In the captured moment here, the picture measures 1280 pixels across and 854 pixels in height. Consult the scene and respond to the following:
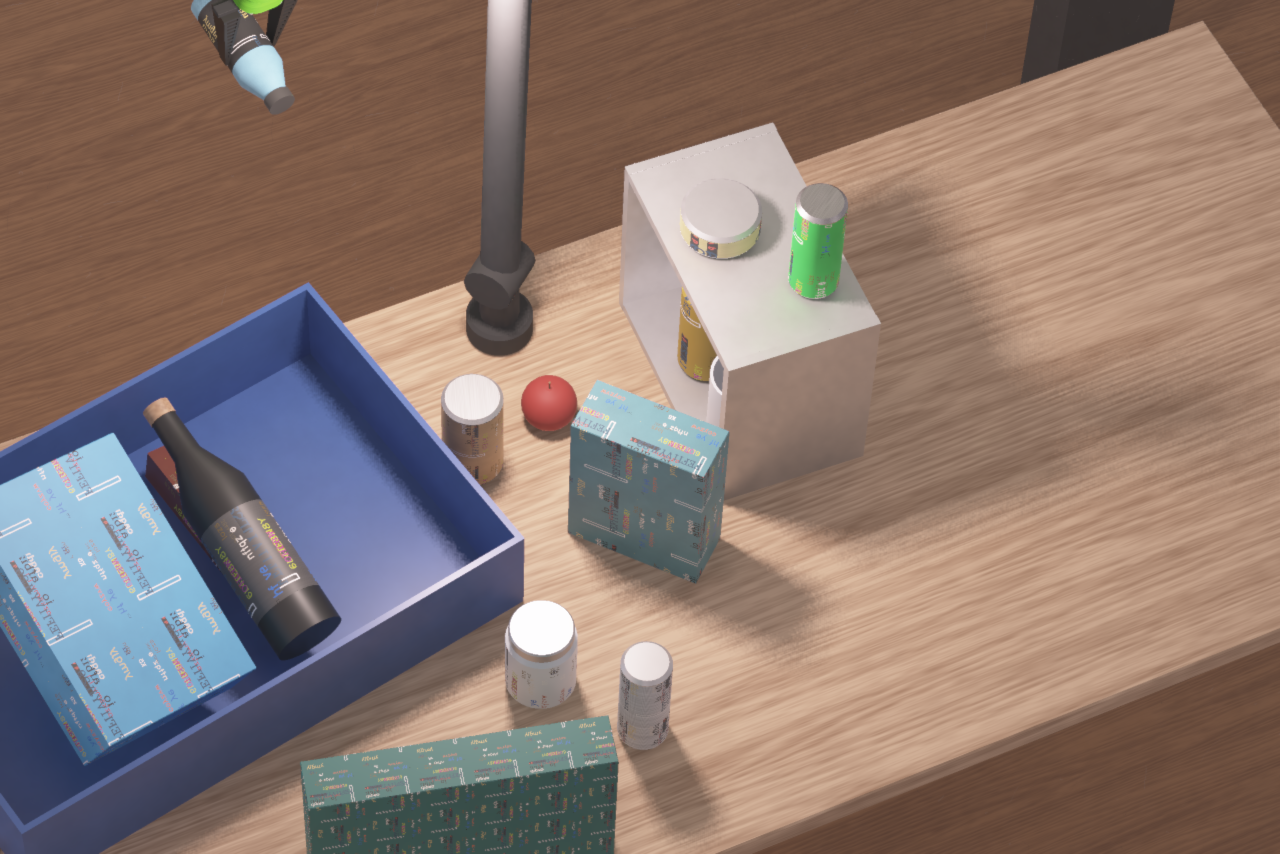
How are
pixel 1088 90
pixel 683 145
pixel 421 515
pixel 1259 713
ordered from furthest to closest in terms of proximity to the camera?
pixel 683 145
pixel 1259 713
pixel 1088 90
pixel 421 515

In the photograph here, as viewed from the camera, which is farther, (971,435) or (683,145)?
(683,145)

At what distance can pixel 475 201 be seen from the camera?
5618 millimetres

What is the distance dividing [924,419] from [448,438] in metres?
0.53

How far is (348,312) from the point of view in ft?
18.06

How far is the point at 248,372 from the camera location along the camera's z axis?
442.6 centimetres

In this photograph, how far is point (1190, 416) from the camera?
14.665ft

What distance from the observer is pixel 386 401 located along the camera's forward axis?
4.34 meters

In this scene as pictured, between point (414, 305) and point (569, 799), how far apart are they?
28.70 inches

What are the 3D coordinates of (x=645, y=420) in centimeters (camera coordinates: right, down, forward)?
(0.6, -0.7, 420.0)

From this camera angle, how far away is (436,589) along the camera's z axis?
4170mm

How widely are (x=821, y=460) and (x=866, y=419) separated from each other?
2.81 inches

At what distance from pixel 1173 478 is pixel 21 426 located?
1.69m

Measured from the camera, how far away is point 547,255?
14.988 ft

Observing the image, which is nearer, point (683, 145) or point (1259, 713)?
point (1259, 713)

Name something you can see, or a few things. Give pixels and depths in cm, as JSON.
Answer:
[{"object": "bottle", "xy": [251, 58], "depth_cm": 428.9}, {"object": "can", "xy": [474, 424], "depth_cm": 429.0}]

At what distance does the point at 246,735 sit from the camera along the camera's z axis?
13.573 feet

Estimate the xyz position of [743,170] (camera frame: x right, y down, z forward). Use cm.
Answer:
(11.0, -27.1, 433.8)
